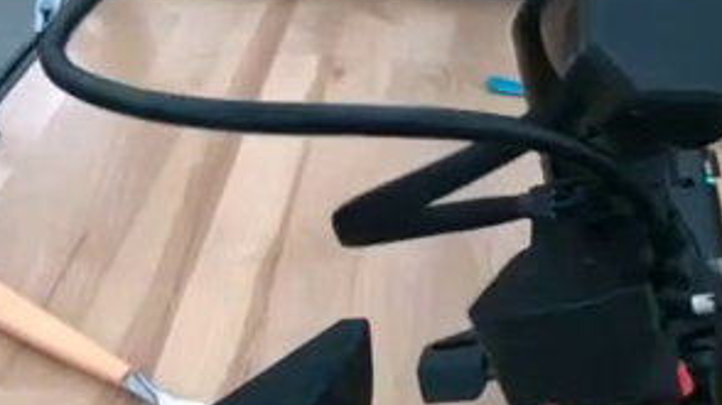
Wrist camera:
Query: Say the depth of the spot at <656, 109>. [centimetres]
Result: About 16.5 cm from the camera.
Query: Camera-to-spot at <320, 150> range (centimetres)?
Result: 52.3 cm from the camera.
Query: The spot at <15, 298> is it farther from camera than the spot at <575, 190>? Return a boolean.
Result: True
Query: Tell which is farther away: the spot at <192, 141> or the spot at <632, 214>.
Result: Probably the spot at <192, 141>.
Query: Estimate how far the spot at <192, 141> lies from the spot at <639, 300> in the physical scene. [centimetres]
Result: Close to 39.5 cm.
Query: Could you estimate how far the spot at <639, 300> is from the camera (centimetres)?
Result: Looks like 18.5 cm.
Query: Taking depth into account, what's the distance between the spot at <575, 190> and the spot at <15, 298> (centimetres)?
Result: approx 31.6 cm
